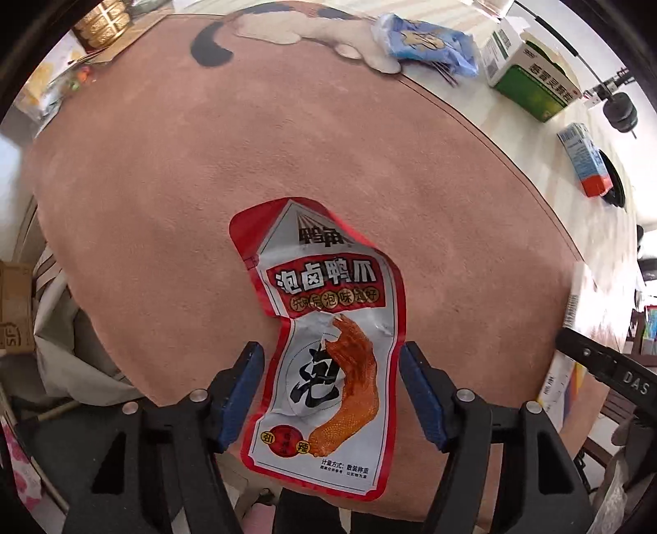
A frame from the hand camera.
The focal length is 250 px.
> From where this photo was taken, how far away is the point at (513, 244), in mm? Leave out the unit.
151
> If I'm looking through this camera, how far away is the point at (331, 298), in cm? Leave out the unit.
10.6
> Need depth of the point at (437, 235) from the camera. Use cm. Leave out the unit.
14.5
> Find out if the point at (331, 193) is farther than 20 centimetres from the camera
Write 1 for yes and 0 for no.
0
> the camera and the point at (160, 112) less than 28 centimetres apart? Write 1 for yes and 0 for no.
1
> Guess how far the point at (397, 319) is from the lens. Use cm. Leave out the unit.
10.8
